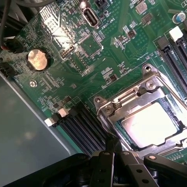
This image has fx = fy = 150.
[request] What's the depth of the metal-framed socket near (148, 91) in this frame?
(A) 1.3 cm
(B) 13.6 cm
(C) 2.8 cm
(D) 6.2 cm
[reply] (B)
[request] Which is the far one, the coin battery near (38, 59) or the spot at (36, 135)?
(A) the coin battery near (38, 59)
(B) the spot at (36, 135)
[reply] (B)
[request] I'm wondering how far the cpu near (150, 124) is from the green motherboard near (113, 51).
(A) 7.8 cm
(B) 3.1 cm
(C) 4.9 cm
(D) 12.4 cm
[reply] (A)
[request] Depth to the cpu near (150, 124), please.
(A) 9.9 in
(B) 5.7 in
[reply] (B)
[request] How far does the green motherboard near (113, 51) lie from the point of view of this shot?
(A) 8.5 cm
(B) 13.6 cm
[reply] (B)
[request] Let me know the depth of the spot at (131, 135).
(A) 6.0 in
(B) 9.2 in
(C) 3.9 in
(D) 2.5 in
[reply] (A)
